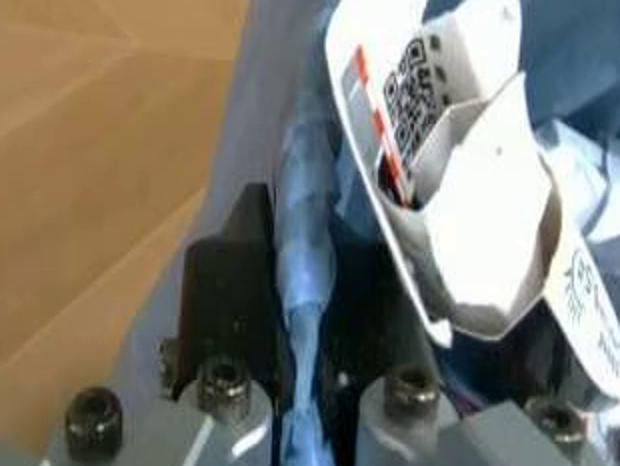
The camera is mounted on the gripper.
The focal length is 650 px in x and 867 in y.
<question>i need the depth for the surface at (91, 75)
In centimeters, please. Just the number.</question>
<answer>58.0</answer>
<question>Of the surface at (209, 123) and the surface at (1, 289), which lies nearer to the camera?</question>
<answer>surface at (1, 289)</answer>
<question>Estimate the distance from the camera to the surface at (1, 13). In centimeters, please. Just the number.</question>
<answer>58.6</answer>
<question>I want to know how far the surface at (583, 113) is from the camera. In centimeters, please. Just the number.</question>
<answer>24.3</answer>
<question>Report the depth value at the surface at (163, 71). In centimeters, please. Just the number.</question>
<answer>60.6</answer>
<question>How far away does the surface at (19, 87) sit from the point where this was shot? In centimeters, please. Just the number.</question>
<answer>55.1</answer>
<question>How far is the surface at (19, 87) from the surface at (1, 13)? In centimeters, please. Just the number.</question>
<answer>7.9</answer>
